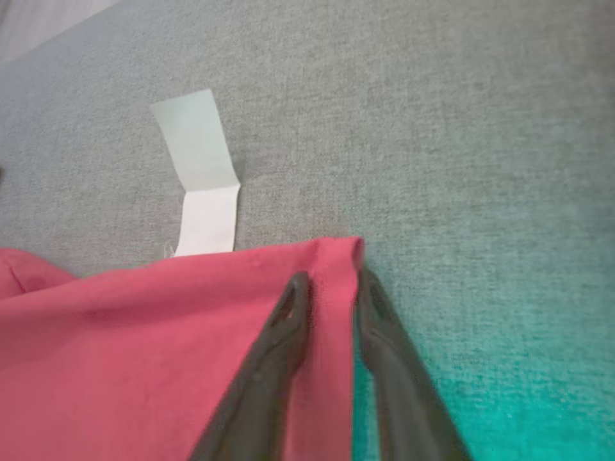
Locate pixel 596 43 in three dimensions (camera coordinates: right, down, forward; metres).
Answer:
(0.091, -0.059, 0.094)

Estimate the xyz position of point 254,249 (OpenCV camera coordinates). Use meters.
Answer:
(-0.018, 0.007, 0.108)

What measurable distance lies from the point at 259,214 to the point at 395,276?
0.180ft

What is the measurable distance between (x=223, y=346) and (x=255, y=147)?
76mm

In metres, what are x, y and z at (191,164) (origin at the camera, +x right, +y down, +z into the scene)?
(-0.046, -0.026, 0.130)

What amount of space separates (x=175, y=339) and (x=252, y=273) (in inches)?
1.47

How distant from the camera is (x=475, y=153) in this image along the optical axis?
0.097 meters

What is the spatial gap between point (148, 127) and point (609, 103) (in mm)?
181

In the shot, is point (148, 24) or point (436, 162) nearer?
point (436, 162)

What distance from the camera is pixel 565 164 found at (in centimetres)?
8.6

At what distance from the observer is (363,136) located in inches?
4.47

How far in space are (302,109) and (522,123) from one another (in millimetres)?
77

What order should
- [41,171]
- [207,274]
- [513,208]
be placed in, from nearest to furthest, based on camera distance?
[513,208]
[207,274]
[41,171]

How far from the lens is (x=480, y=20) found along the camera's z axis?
0.368 feet

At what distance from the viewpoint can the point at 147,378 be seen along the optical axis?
107mm

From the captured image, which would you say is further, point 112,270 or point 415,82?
point 112,270

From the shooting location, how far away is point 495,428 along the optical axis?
2.90 inches

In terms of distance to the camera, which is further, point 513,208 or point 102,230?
point 102,230

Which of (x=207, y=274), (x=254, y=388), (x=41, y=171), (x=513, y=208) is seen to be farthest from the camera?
(x=41, y=171)

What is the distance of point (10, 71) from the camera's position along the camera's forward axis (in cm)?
28.3

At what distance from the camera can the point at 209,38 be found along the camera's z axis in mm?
169

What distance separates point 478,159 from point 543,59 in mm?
40

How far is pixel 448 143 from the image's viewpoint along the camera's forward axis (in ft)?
0.332
